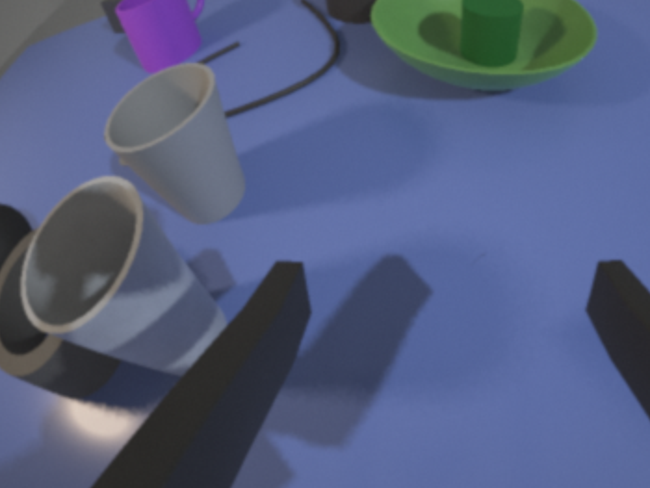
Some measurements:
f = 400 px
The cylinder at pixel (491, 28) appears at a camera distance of 25 cm.
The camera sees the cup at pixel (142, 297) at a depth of 14 cm.
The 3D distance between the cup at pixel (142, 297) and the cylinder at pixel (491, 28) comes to 28 cm.
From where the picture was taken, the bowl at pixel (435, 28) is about 31 cm away.
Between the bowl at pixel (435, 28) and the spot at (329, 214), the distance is 21 cm.
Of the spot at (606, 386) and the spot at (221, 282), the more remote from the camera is the spot at (221, 282).
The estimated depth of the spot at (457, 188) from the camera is 23 cm.
